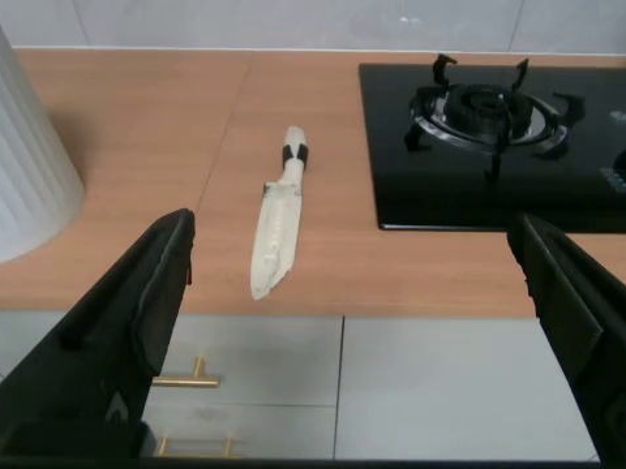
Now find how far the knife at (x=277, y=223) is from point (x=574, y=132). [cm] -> It comes to 43.6 cm.
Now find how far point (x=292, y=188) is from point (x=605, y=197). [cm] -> It comes to 35.2 cm.
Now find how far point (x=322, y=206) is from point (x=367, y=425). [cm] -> It comes to 36.0 cm.
